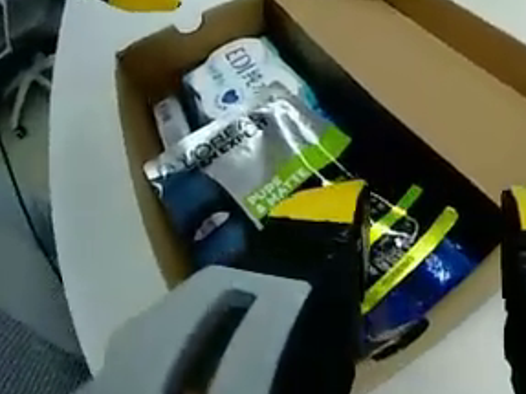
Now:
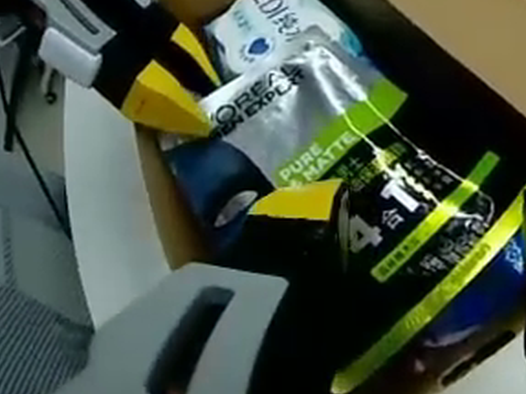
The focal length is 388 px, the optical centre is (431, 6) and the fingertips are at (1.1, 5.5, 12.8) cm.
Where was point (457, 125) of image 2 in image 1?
[389, 164]
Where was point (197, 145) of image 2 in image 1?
[178, 175]
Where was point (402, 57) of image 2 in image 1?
[347, 108]
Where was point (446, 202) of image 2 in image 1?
[379, 223]
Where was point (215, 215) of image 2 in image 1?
[194, 231]
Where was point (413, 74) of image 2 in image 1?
[356, 122]
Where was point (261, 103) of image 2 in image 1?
[232, 143]
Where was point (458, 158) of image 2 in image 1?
[389, 189]
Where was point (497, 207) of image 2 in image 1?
[421, 228]
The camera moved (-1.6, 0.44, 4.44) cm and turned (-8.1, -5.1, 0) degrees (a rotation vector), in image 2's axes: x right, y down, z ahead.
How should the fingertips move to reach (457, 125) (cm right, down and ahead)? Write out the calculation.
Same point in image 1: (389, 164)
Lens distortion: too large to triangulate
Estimated depth ≈ 16.9 cm
Right of the camera ≈ 1.2 cm
Down from the camera ≈ 5.4 cm
From the fingertips = (right, down, depth) − fingertips = (1.2, 5.4, 16.9) − (1.1, 5.5, 12.8) = (0.1, -0.1, 4.1) cm
Would closing now pinch that exact spot? no
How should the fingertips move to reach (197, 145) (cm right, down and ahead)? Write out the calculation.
Same point in image 1: (178, 175)
Lens distortion: too large to triangulate
Estimated depth ≈ 15.8 cm
Right of the camera ≈ -11.7 cm
Down from the camera ≈ 6.9 cm
From the fingertips = (right, down, depth) − fingertips = (-11.7, 6.9, 15.8) − (1.1, 5.5, 12.8) = (-12.8, 1.4, 3.0) cm
Would closing now pinch that exact spot? no
